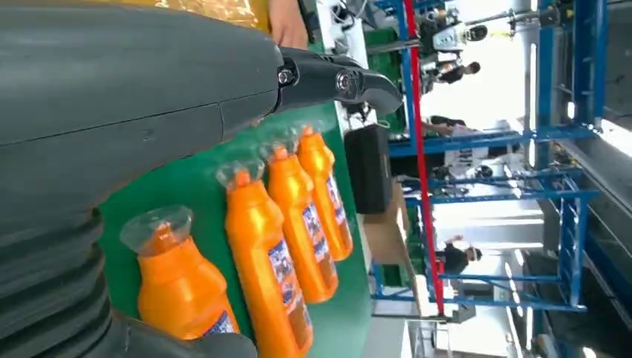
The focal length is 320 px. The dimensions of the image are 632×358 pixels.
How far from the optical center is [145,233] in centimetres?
26.7

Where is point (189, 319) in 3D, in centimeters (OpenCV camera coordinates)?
(-10.9, 11.6, 26.4)

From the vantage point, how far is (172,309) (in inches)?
10.31

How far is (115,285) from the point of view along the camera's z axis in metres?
0.27

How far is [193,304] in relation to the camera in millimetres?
269

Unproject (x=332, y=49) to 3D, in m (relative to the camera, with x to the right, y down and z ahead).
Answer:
(0.027, -0.325, 0.790)

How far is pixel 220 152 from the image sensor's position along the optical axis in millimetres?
406

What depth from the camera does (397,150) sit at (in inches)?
88.39

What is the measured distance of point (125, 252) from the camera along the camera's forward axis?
276 millimetres

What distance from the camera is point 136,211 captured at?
0.29 m

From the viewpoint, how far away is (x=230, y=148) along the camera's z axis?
426 millimetres
